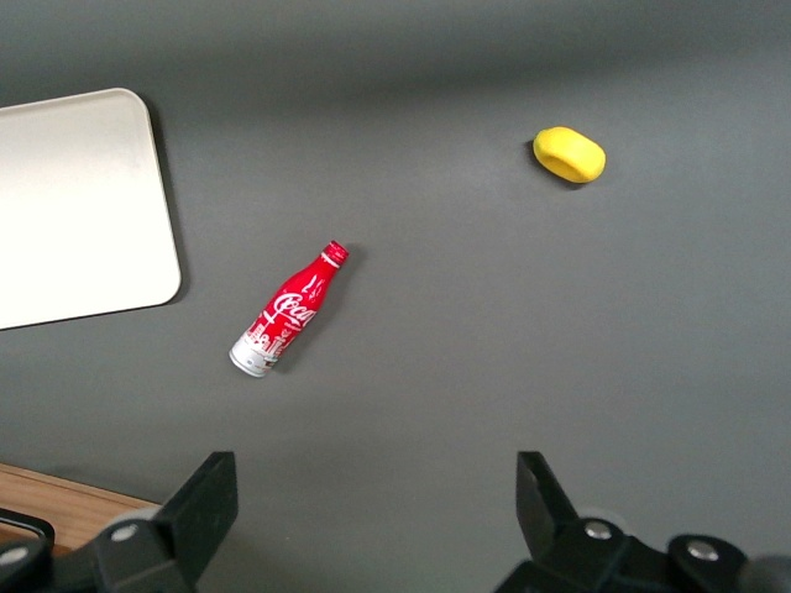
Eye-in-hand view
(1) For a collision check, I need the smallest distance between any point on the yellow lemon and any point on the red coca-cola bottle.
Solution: 0.25 m
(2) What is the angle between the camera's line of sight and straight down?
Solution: 5 deg
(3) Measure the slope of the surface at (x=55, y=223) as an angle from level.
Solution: 1 deg
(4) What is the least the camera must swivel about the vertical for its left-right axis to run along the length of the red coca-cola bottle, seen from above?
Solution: 50 deg
